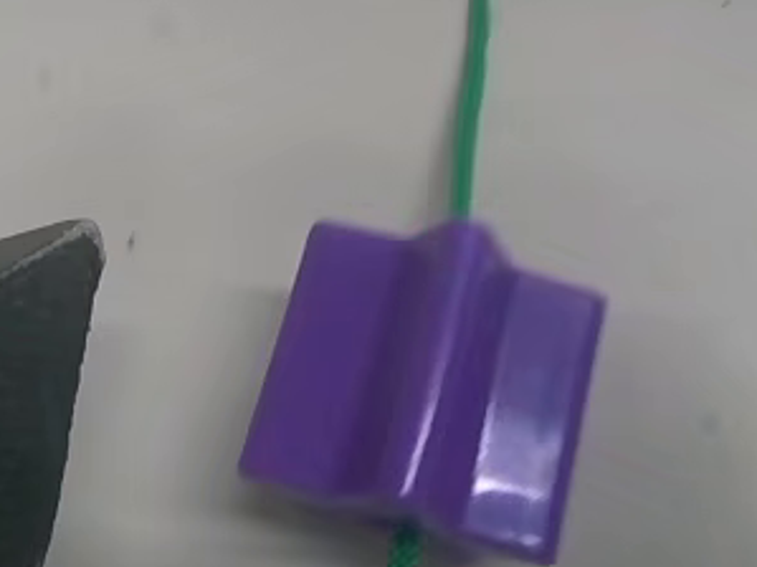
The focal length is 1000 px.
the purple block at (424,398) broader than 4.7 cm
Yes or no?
no
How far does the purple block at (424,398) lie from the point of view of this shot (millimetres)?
92
